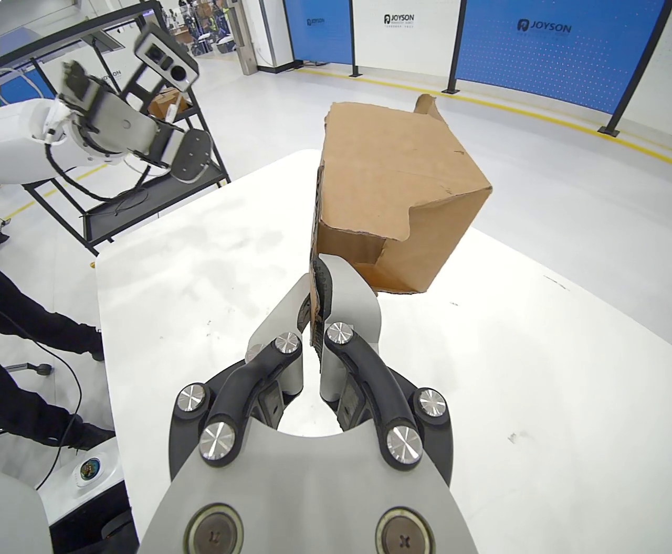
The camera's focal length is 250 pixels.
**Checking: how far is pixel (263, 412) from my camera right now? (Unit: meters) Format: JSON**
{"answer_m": 0.075}

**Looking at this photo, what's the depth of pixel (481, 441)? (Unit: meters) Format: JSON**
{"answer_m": 0.241}

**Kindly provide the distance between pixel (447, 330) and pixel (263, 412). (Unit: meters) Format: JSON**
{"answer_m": 0.304}

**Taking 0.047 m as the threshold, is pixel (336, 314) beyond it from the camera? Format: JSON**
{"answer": true}

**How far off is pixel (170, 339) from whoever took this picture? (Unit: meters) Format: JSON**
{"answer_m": 0.372}

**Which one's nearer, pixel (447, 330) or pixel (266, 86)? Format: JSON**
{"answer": "pixel (447, 330)"}

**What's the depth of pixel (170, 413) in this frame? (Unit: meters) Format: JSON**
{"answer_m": 0.304}

